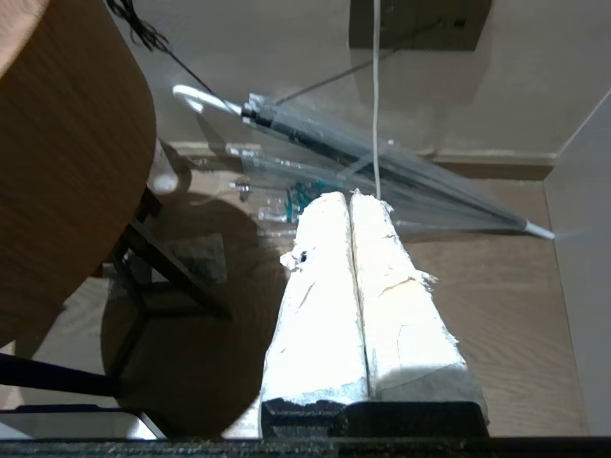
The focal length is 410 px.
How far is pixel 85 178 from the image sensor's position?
277 millimetres

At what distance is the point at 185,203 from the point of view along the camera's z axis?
2.858 feet

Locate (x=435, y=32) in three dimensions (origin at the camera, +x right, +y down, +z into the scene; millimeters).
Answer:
(173, -261, 538)

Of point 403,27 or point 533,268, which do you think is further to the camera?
point 533,268

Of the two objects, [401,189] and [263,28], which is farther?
[401,189]

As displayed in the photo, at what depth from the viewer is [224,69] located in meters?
0.635

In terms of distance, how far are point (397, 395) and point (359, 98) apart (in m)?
0.658

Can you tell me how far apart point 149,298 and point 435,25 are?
0.654 m

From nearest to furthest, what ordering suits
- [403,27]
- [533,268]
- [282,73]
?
1. [403,27]
2. [282,73]
3. [533,268]

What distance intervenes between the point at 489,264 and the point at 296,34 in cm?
53.3

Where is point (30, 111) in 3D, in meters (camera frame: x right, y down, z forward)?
(-0.152, -0.065, 0.225)

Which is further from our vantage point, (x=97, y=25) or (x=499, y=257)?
(x=499, y=257)

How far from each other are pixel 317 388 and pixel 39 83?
245mm

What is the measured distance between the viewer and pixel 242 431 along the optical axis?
27.00 inches

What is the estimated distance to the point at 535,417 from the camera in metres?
0.662

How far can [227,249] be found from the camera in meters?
0.820

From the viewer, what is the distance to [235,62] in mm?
623

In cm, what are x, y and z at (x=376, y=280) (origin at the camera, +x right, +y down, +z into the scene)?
(1.4, 1.1, 8.3)

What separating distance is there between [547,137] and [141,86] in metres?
0.687

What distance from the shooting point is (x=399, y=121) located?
28.23 inches

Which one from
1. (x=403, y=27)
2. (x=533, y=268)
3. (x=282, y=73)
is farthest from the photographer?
(x=533, y=268)

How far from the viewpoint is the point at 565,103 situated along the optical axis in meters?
0.642

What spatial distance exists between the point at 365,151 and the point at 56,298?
51.5 cm
